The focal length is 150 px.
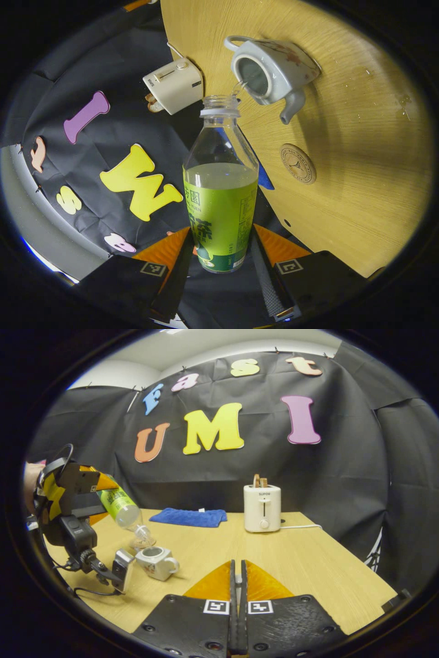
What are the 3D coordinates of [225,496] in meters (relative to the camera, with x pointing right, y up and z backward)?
(0.034, -0.017, -0.745)

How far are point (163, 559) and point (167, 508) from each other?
617mm

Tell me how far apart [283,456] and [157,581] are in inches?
26.84

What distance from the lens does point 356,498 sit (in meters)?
0.442

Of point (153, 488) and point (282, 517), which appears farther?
point (153, 488)

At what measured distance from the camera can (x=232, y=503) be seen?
29.22 inches

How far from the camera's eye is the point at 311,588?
0.508ft

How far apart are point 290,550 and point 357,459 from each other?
57.6 cm

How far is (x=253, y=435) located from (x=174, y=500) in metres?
0.599

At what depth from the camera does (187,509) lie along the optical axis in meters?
0.831

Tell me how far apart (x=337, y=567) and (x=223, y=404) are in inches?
36.97

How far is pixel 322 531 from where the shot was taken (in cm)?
38.8

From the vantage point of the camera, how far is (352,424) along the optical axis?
1.285 feet

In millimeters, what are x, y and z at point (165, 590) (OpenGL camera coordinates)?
(-104, -190, -188)

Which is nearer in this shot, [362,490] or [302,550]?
[302,550]

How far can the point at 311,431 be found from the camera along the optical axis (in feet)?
1.633

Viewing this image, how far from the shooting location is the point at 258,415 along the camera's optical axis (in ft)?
2.026

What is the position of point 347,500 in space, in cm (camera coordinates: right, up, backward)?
(58.1, -3.3, -47.5)

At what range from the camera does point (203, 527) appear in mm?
559

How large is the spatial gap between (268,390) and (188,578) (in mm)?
963

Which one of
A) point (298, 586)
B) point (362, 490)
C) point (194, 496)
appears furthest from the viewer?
point (194, 496)

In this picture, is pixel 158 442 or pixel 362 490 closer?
pixel 362 490

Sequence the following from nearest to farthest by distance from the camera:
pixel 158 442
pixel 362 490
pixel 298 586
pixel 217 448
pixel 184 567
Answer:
1. pixel 298 586
2. pixel 184 567
3. pixel 362 490
4. pixel 217 448
5. pixel 158 442
